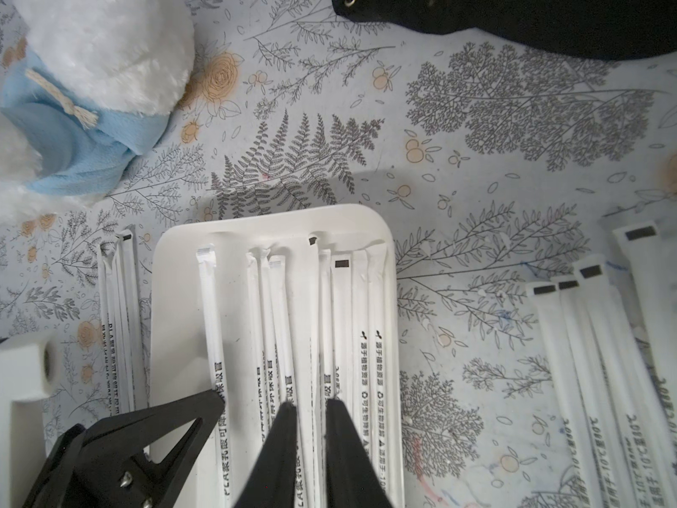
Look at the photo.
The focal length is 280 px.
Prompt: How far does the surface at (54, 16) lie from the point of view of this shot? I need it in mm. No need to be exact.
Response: The depth of the surface at (54, 16) is 170 mm.

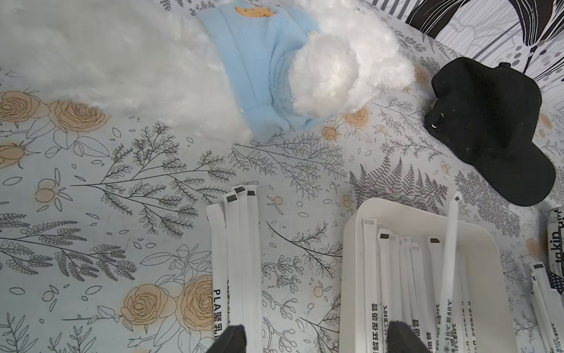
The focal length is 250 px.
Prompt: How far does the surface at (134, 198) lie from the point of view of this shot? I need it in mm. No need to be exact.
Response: The depth of the surface at (134, 198) is 219 mm.

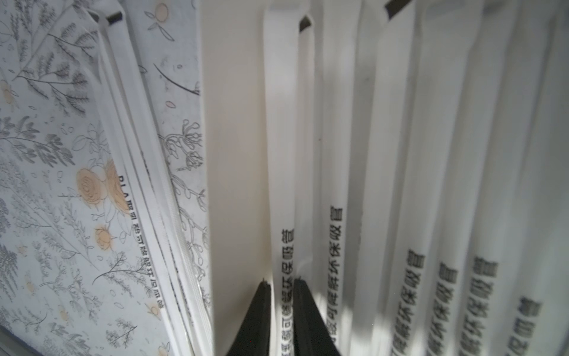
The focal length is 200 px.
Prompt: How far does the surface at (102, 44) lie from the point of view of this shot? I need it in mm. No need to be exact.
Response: The depth of the surface at (102, 44) is 118 mm.

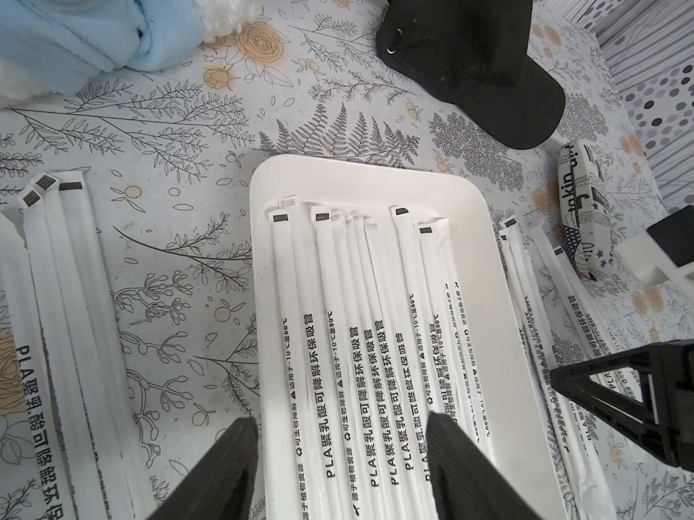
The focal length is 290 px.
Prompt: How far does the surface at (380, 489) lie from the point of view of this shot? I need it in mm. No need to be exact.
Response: The depth of the surface at (380, 489) is 177 mm.

